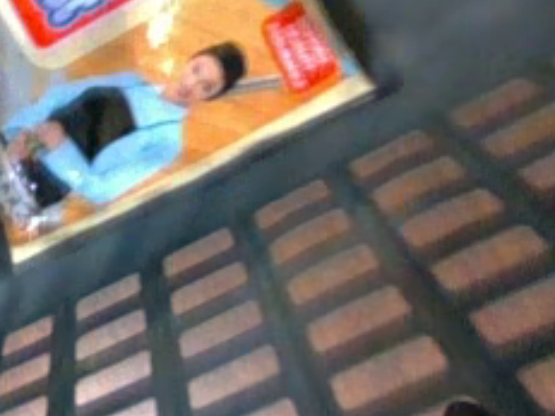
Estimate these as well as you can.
### Could you estimate how far pixel <457, 188> is from the camera?
0.245 meters

### Tell me the distance between the camera and pixel <102, 203>.
0.258 meters

### Give the 3D distance separating pixel <388, 6> and pixel <457, 188>.
0.073 meters

### Not the pixel distance, the real one: how far is pixel <395, 200> from pixel <102, 203>?
0.093 meters

### How far away does pixel <234, 289> sit from the point where this was shot?
0.247 meters

### Estimate depth: pixel <116, 203>.
0.260 meters

### In this picture, how far from the camera is pixel <484, 119>?
0.269 meters

